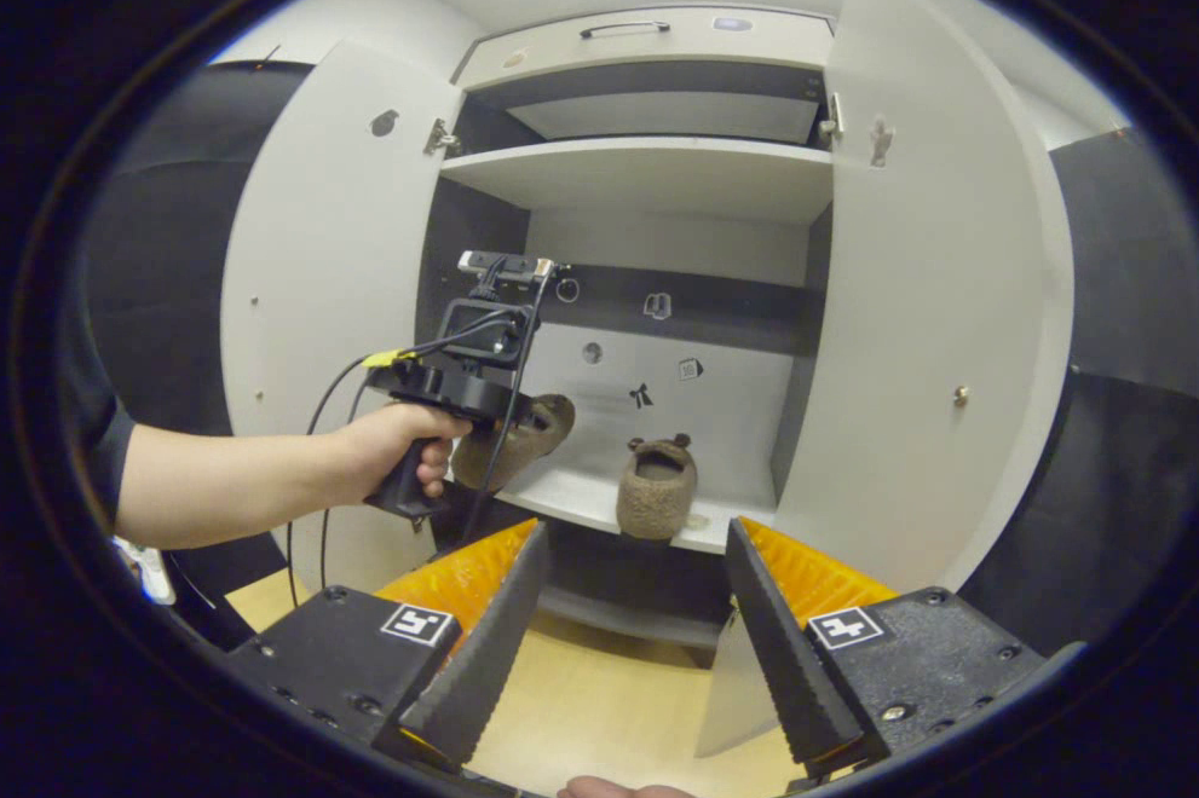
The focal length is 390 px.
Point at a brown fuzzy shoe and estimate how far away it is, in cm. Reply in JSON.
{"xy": [649, 495], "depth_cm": 34.6}
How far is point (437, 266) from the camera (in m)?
0.462
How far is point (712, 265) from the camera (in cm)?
59.7
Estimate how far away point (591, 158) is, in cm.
37.2
